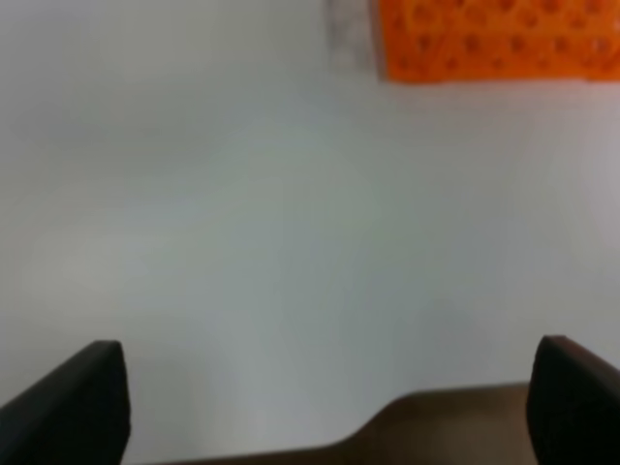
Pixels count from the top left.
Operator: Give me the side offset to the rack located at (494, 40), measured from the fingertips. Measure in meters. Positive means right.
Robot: 0.12
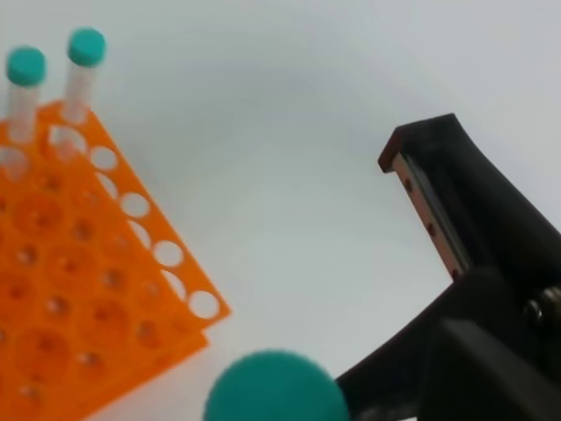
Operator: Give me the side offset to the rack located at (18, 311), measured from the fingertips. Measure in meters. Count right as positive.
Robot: -0.09
